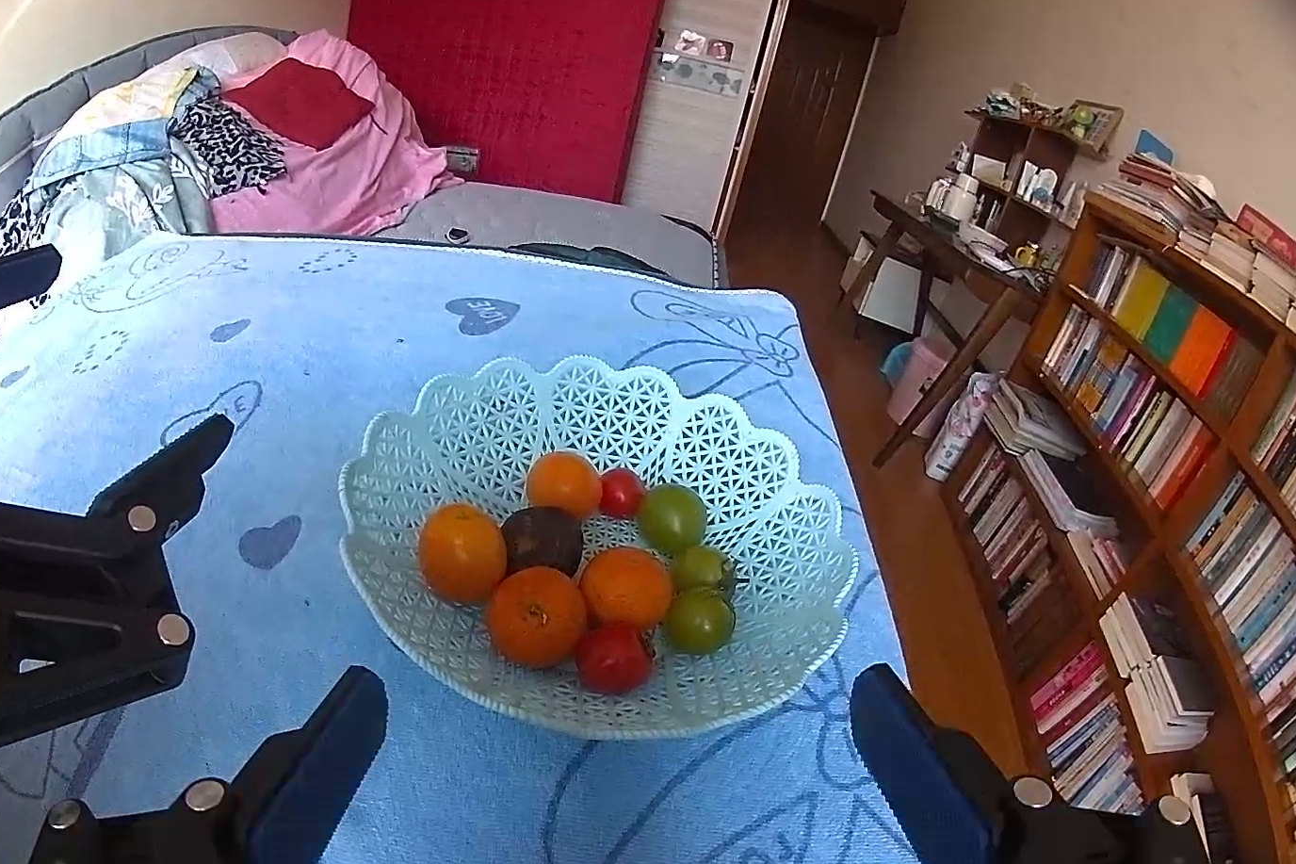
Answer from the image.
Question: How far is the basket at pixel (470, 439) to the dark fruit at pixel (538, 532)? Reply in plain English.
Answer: Just about 3.0 in.

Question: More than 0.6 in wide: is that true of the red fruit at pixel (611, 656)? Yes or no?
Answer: Yes.

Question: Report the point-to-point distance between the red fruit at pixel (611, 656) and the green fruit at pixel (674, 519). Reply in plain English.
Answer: I'd say 3.4 in.

